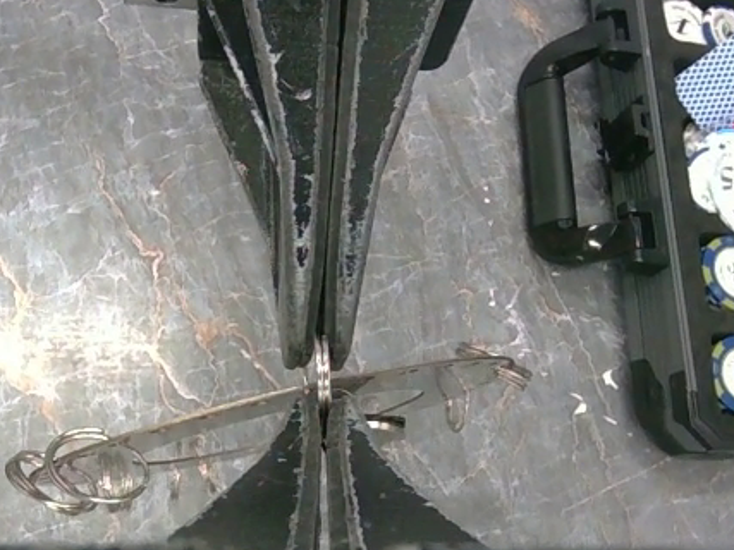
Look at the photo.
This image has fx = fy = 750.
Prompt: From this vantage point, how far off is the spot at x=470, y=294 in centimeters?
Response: 40.0 cm.

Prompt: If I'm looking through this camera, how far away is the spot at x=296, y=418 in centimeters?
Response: 12.8 cm.

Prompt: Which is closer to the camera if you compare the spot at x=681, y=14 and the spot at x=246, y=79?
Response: The spot at x=246, y=79.

